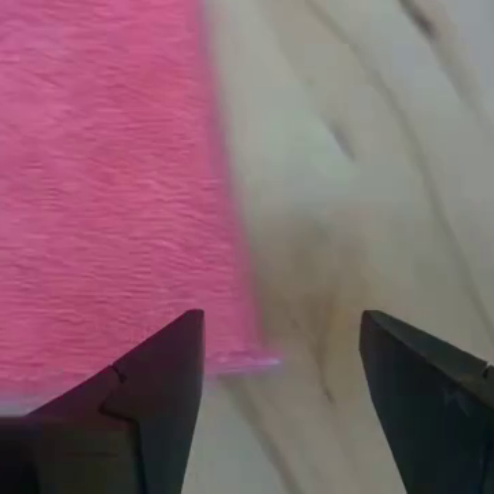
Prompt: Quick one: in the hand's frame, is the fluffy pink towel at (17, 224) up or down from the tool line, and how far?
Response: up: 1.8 centimeters

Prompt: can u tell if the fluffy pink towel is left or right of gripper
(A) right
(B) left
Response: (B) left

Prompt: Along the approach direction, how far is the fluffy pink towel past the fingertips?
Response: 2.4 centimeters

